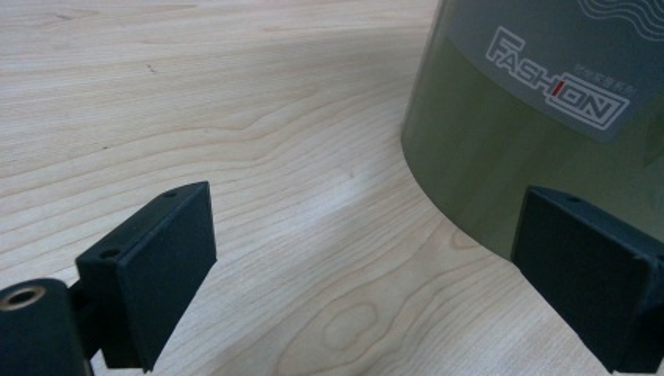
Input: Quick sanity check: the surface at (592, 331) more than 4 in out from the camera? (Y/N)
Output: N
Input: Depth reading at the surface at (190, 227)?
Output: About 3.3 in.
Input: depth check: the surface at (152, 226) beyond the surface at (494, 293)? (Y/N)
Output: N
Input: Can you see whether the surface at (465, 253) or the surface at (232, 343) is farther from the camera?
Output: The surface at (465, 253) is the farther one.
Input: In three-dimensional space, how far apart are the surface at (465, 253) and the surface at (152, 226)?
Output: 5.4 in or so.
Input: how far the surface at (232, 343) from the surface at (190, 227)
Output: They're about 2.1 in apart.
